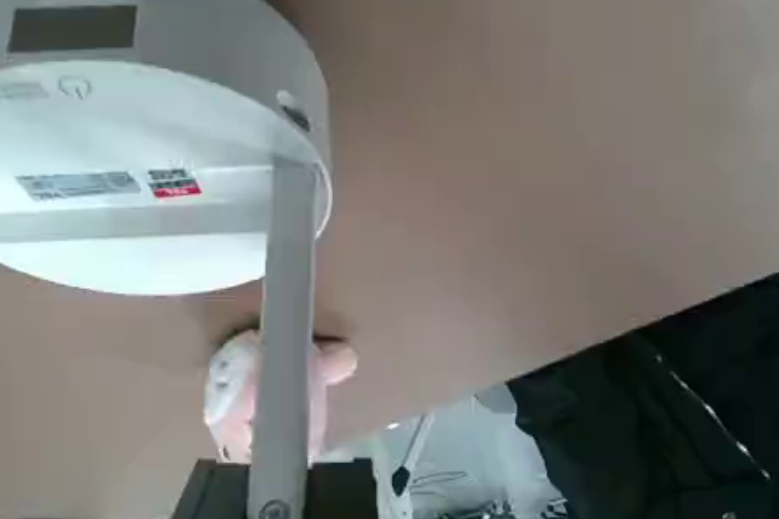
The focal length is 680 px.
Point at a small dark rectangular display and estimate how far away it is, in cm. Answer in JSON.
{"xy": [65, 27], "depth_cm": 14.9}
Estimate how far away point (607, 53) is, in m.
0.252
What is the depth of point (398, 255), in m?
0.361
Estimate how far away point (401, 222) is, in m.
0.332
